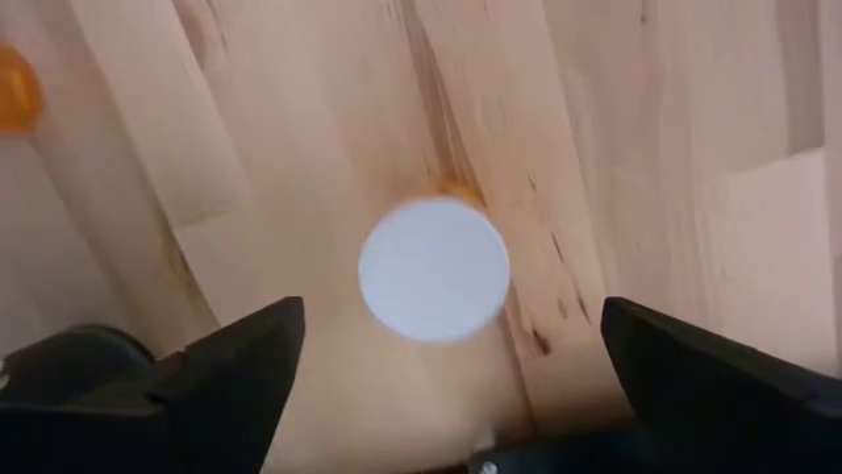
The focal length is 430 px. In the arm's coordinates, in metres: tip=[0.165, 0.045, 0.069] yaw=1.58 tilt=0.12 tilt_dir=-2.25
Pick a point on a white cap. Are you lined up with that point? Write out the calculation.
White cap: at (434, 256)
Going straight down, the gripper lands at: (459, 291)
Error right in the image ≈ -0.007 m
Error up in the image ≈ 0.010 m
Image right, in the arm's axes = (cos(yaw), sin(yaw)) = (cos(1.58), sin(1.58)) = (-0.009, 1.000)
Image up, in the arm's axes = (-sin(yaw), cos(yaw)) = (-1.000, -0.009)
Move = error right × image right + error up × image up = -0.007 × (-0.009, 1.000) + 0.010 × (-1.000, -0.009) = (-0.010, -0.007) m
Target = tip + move = (0.165, 0.045) + (-0.010, -0.007) = (0.155, 0.038) m
Distance to move = √((-0.010)² + (-0.007)²) = 0.012 m
Lined up (within 0.02 m)? 0.012 < 0.02, so yes
